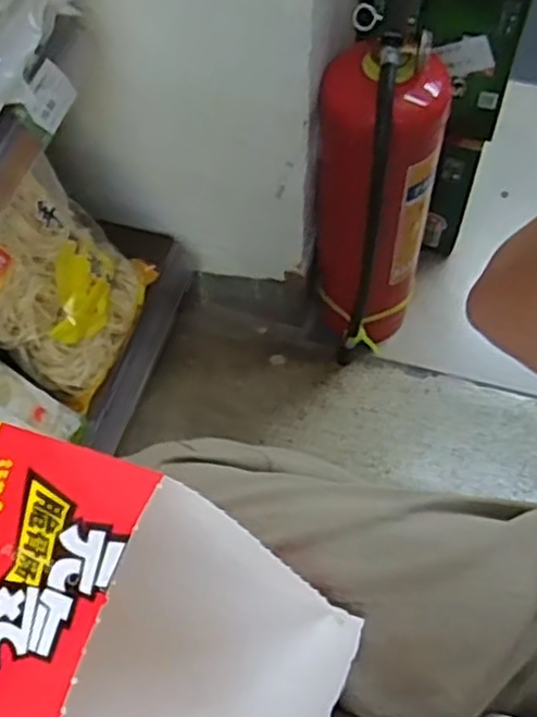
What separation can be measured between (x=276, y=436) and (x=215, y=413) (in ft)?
0.334

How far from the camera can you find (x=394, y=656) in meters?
0.417

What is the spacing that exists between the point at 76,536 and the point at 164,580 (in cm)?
13.9

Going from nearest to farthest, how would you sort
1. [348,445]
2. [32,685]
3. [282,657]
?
[32,685]
[282,657]
[348,445]

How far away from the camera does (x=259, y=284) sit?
1079 mm

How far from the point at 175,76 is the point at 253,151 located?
0.375ft

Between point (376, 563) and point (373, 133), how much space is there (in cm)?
48.0

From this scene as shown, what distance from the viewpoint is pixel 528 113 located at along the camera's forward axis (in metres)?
1.330

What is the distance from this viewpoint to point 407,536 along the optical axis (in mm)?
435

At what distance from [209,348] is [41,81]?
487 mm

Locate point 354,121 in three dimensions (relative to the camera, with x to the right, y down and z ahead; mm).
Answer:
(87, -238, 764)

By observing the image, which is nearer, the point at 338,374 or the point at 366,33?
the point at 366,33

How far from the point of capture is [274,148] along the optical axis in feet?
2.752

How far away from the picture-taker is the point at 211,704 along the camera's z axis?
389mm

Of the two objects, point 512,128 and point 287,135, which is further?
point 512,128

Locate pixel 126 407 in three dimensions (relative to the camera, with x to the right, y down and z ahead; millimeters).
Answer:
(-210, 73, 1108)

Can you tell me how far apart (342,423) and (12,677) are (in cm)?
77.4

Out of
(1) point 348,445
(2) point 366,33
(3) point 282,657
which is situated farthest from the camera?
(1) point 348,445

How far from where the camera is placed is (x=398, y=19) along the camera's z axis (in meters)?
0.900

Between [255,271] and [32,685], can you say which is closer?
[32,685]

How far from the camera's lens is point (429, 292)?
1164 mm

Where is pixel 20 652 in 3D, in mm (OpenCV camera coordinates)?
(-88, 104, 261)

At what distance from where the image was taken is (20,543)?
281mm
